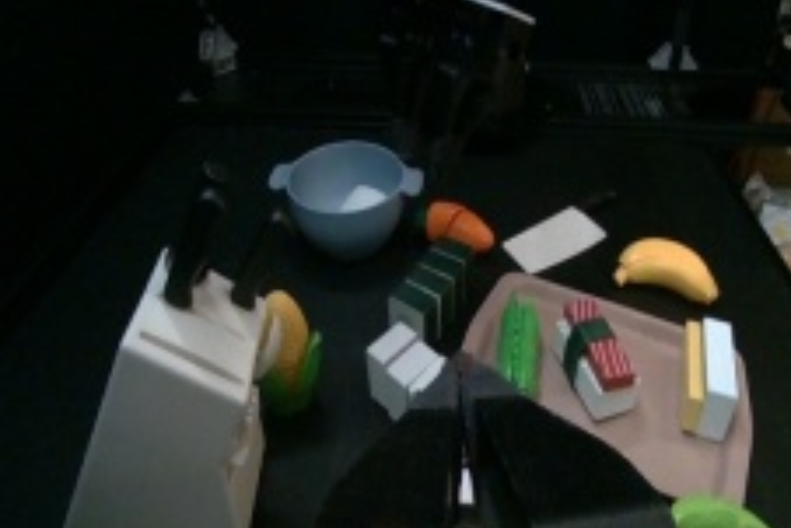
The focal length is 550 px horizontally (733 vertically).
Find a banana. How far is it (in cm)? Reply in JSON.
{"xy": [670, 264], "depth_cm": 48.0}
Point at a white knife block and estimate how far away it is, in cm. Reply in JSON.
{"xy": [173, 463], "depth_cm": 29.0}
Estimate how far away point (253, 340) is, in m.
0.30
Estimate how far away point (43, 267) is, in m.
0.50
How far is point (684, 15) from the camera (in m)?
0.80
